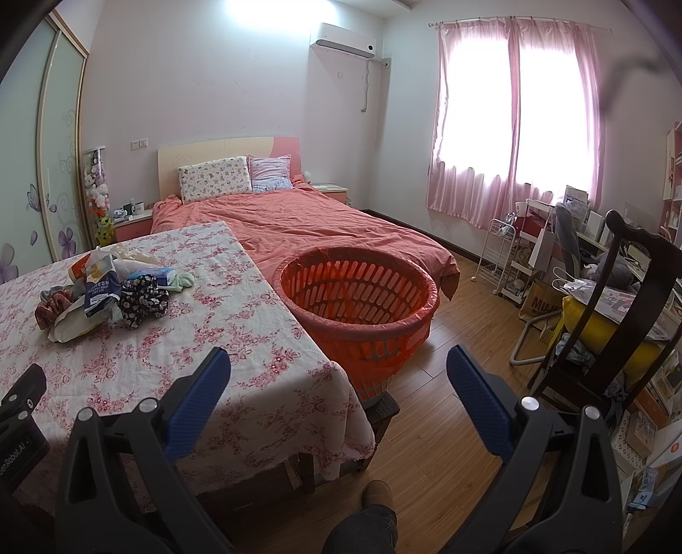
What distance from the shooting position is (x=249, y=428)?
21.9 centimetres

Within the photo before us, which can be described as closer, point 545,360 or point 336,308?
point 336,308

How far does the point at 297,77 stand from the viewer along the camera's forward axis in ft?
7.240

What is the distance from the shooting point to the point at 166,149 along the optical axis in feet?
5.921

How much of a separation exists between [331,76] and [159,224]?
2.456m

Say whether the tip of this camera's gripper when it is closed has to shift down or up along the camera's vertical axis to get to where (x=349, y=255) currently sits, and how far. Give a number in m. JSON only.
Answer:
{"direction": "up", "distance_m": 0.085}

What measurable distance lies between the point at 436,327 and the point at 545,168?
1.639 meters

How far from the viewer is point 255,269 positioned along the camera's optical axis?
42.5 cm

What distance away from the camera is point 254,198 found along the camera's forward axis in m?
2.043

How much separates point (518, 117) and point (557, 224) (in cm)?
132.6

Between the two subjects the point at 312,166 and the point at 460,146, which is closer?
the point at 460,146

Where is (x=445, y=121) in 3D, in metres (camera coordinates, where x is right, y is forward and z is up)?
(1.098, 2.211, 1.630)

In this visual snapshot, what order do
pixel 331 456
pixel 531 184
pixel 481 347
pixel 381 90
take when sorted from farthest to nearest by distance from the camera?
pixel 381 90 > pixel 531 184 > pixel 481 347 > pixel 331 456

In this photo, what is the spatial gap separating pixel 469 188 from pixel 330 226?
1597 mm

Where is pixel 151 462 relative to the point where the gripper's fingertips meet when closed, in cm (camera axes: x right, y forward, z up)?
(-4.8, -8.9, -0.9)

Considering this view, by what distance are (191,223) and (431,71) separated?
2.872 m

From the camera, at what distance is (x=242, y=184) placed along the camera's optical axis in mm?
2175

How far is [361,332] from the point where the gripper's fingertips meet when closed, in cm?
19.5

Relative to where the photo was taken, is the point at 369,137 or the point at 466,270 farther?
the point at 369,137

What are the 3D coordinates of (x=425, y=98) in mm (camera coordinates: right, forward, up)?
(966, 2332, 2034)

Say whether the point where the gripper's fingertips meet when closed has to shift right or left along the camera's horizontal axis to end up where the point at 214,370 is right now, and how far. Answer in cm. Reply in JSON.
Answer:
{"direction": "left", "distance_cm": 5.0}

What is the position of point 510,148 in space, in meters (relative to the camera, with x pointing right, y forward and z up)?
(1.498, 1.727, 1.143)

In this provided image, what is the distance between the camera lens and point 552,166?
1.456 meters

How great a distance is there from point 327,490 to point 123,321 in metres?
0.809

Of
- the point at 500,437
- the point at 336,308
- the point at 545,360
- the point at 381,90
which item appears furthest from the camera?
the point at 381,90

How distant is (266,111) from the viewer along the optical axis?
223.3 cm

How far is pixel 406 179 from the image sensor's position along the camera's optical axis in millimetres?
2883
